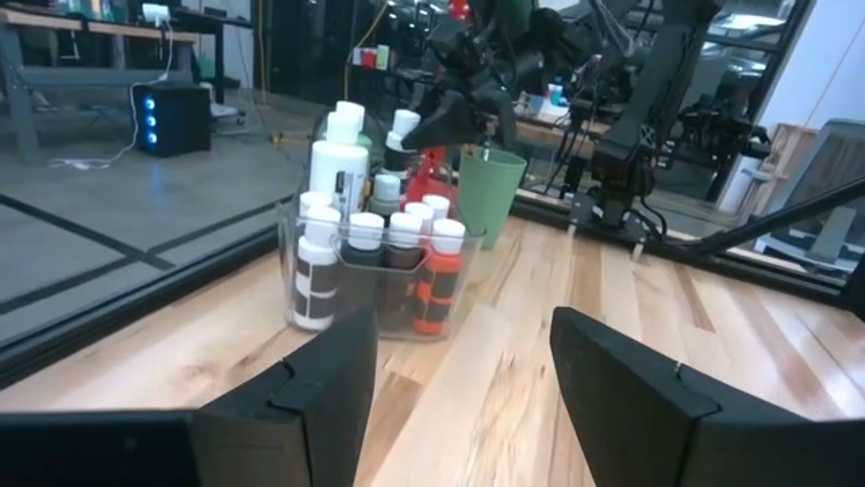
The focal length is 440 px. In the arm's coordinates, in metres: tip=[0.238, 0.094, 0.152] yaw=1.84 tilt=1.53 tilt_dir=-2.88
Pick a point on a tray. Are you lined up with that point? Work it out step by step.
Tray: at (379, 271)
Going straight down, the gripper lands: below the image
Offset right in the image ≈ -0.040 m
Offset up in the image ≈ 0.217 m
Image right, in the arm's axes = (cos(yaw), sin(yaw)) = (cos(1.84), sin(1.84)) = (-0.266, 0.964)
Image up, in the arm's axes = (-sin(yaw), cos(yaw)) = (-0.964, -0.266)
Move = offset right × image right + offset up × image up = -0.040 × (-0.266, 0.964) + 0.217 × (-0.964, -0.266) = (-0.199, -0.096) m
Goal = tip + move = (0.238, 0.094) + (-0.199, -0.096) = (0.039, -0.002) m
Distance to move = √((-0.199)² + (-0.096)²) = 0.221 m
Lined up (within 0.02 m)? 0.221 ≥ 0.02, so no
